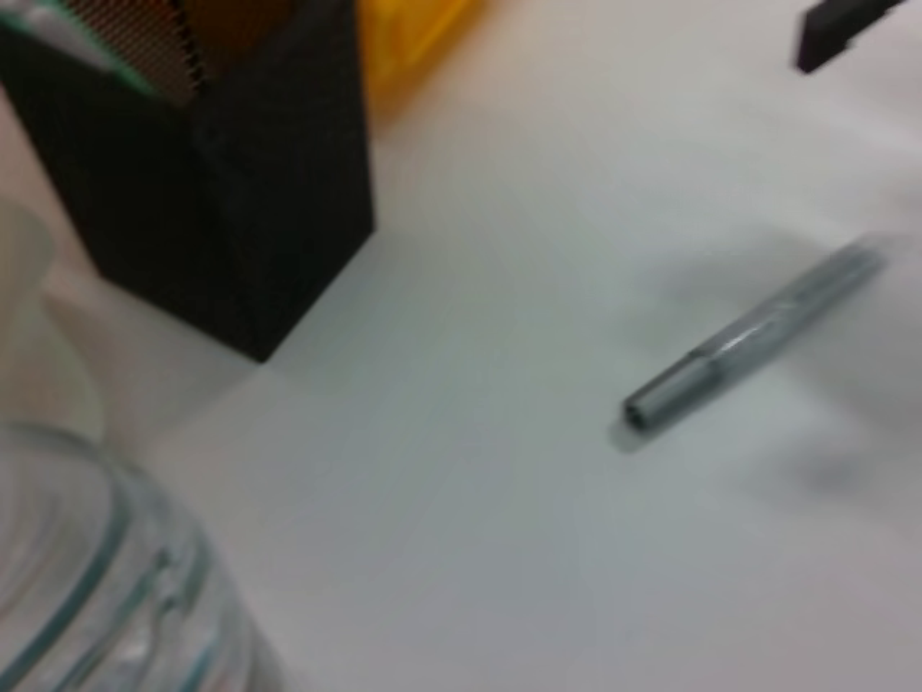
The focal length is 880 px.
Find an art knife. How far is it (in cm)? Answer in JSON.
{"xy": [757, 339], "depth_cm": 28.5}
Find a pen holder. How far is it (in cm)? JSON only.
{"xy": [218, 189], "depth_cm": 22.1}
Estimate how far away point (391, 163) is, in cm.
33.8
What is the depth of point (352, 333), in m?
0.30
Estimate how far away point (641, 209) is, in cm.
33.0
